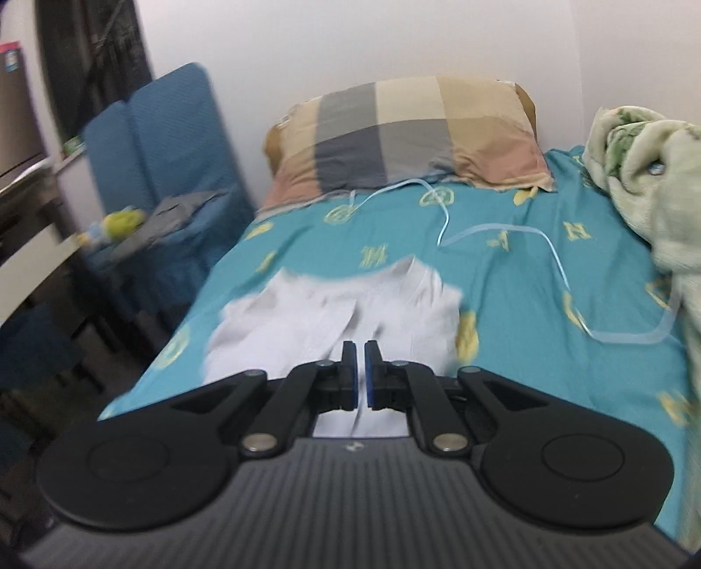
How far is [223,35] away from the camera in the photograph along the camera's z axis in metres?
0.835

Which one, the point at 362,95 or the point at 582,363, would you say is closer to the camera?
the point at 582,363

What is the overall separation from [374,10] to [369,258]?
800 mm

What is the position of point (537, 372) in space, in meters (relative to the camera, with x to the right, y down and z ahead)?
(0.173, 0.097, 0.268)

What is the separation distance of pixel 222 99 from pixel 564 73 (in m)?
1.161

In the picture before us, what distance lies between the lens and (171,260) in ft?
2.708

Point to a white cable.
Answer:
(502, 227)

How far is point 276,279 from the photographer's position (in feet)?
1.481

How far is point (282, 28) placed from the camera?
0.809 m

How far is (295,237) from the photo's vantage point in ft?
1.969

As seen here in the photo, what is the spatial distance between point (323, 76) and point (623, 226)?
911 mm

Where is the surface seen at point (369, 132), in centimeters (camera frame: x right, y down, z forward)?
(3.2, -34.5, 75.8)

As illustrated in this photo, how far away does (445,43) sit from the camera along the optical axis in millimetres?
766

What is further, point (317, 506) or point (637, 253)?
point (637, 253)

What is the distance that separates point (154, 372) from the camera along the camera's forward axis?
395 mm

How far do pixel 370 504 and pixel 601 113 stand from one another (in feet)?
2.530

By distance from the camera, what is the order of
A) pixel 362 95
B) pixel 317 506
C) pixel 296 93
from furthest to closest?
pixel 296 93 → pixel 362 95 → pixel 317 506

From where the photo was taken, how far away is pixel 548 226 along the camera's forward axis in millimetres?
471
